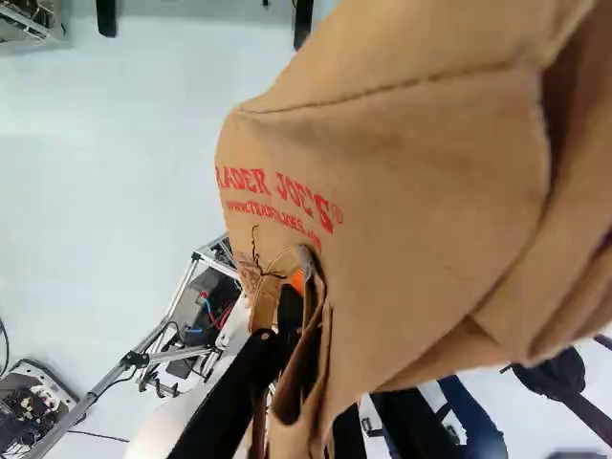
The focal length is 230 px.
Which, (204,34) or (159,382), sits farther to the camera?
(204,34)

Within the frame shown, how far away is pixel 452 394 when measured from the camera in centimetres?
111.4

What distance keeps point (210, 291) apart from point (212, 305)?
0.169 ft

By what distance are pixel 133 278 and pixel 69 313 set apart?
505 mm

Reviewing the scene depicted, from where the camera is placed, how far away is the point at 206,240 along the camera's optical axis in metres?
1.23

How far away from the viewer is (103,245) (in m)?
1.24

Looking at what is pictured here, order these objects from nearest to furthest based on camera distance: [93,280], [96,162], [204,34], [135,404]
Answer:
1. [204,34]
2. [96,162]
3. [93,280]
4. [135,404]

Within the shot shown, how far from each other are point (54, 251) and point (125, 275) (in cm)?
42.1

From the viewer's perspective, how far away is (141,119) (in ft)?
3.56

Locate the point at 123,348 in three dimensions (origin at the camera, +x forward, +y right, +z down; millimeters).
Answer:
(1394, -1193, 682)

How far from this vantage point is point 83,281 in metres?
1.29

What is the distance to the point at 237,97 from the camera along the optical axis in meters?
1.05

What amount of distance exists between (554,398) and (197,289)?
169.7 cm

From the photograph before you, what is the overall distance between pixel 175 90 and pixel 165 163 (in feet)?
1.12

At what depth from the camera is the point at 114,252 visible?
1249mm

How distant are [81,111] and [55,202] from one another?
0.50 meters

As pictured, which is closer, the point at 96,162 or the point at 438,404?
the point at 96,162

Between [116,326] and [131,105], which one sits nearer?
[131,105]

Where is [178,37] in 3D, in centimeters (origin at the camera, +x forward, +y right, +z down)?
(100.6, -62.4, -91.6)

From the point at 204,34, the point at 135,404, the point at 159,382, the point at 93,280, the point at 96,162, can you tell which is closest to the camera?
the point at 159,382

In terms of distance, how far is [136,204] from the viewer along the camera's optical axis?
1.19m

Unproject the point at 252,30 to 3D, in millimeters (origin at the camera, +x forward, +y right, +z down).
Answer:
(1002, -281, -937)

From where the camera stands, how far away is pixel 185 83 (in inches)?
41.44
